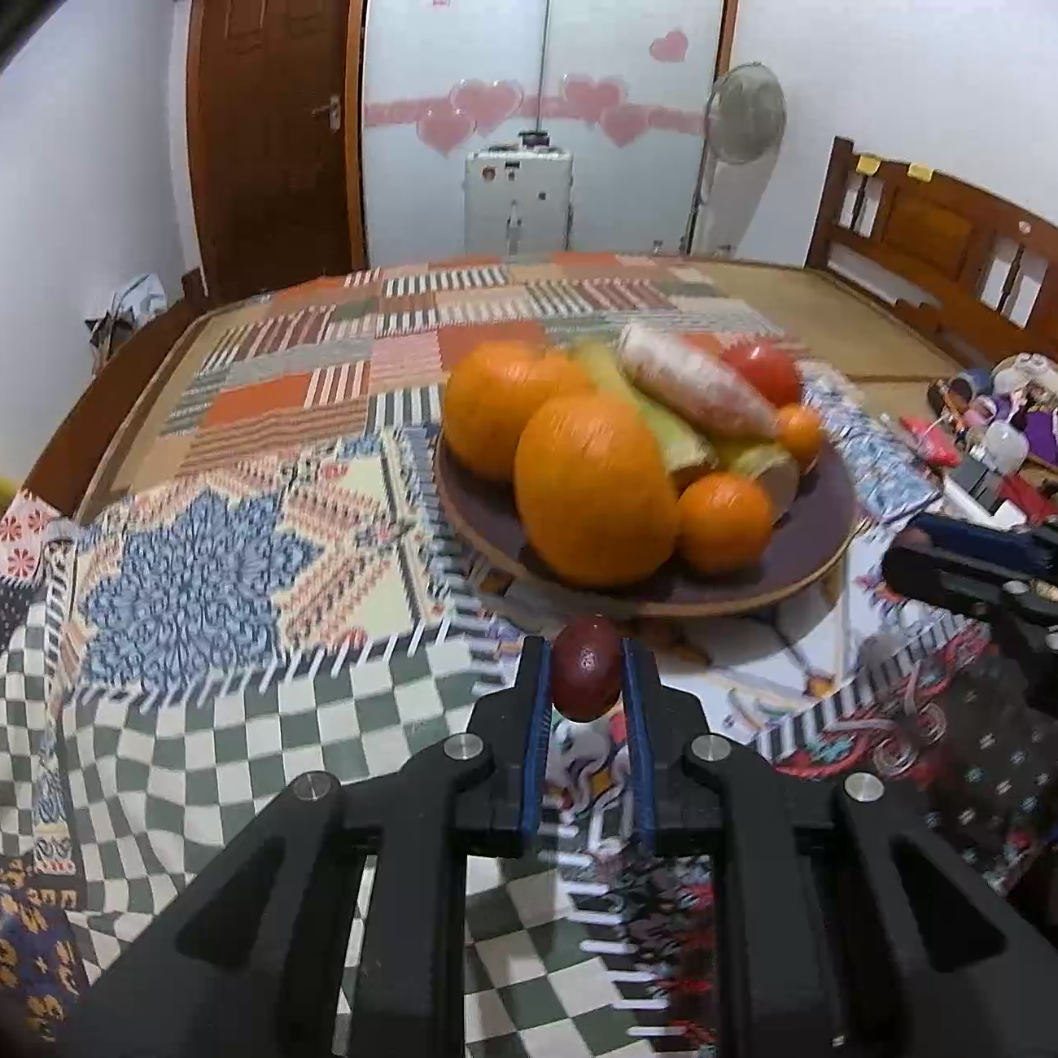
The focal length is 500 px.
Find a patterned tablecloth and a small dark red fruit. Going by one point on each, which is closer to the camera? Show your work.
Patterned tablecloth: pixel (183, 570), depth ≈ 18.0 cm
Small dark red fruit: pixel (586, 668), depth ≈ 11.3 cm
Depths: 11.3 < 18.0
Closer: small dark red fruit
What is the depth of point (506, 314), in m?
0.85
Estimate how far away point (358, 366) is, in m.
0.69
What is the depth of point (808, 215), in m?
1.43
